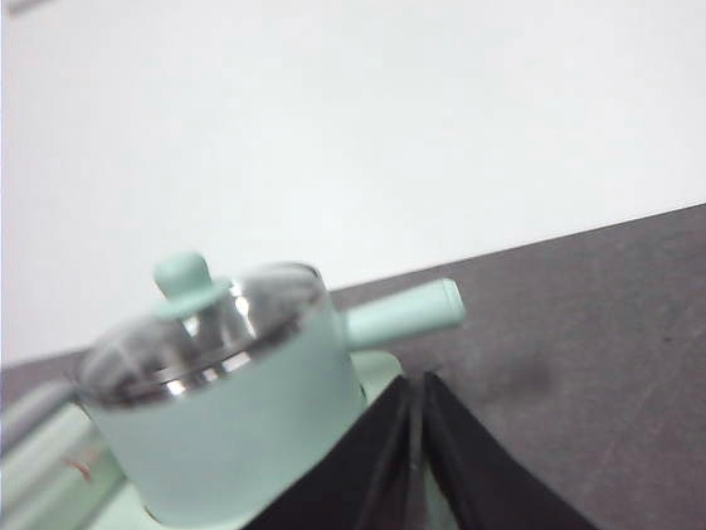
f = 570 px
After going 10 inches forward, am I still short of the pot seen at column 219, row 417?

No.

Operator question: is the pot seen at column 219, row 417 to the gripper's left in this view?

Yes.

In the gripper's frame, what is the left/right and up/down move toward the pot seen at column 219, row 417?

Left: 4.1 inches, down: 4.6 inches.

